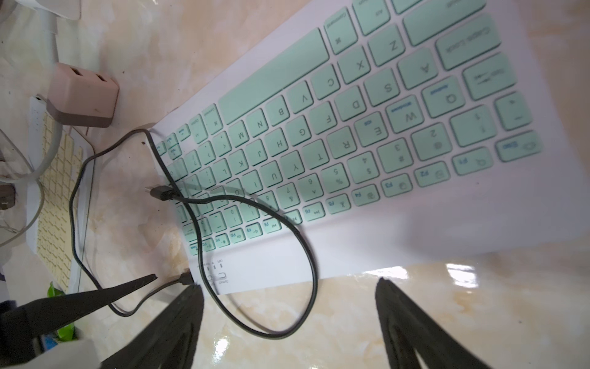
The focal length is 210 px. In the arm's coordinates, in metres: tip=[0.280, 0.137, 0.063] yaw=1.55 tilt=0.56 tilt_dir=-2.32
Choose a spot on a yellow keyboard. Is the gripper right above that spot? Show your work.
Yellow keyboard: pixel (58, 180)
Spot straight below the gripper: (320, 250)
Error right in the image ≈ -0.367 m
Error up in the image ≈ 0.025 m
Image right, in the arm's axes = (cos(yaw), sin(yaw)) = (cos(1.55), sin(1.55)) = (0.021, 1.000)
Image up, in the arm's axes = (-sin(yaw), cos(yaw)) = (-1.000, 0.021)
Move = error right × image right + error up × image up = -0.367 × (0.021, 1.000) + 0.025 × (-1.000, 0.021) = (-0.033, -0.366) m
Goal = tip + move = (0.280, 0.137) + (-0.033, -0.366) = (0.247, -0.229) m
Length of the move = √((-0.033)² + (-0.366)²) = 0.367 m
Lined up (within 0.02 m)? 0.367 ≥ 0.02, so no
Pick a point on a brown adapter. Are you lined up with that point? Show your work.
Brown adapter: pixel (83, 95)
Spot straight below the gripper: (320, 250)
Error right in the image ≈ -0.213 m
Error up in the image ≈ 0.109 m
Image right, in the arm's axes = (cos(yaw), sin(yaw)) = (cos(1.55), sin(1.55)) = (0.021, 1.000)
Image up, in the arm's axes = (-sin(yaw), cos(yaw)) = (-1.000, 0.021)
Move = error right × image right + error up × image up = -0.213 × (0.021, 1.000) + 0.109 × (-1.000, 0.021) = (-0.113, -0.211) m
Goal = tip + move = (0.280, 0.137) + (-0.113, -0.211) = (0.167, -0.074) m
Length of the move = √((-0.113)² + (-0.211)²) = 0.239 m
Lined up (within 0.02 m)? 0.239 ≥ 0.02, so no
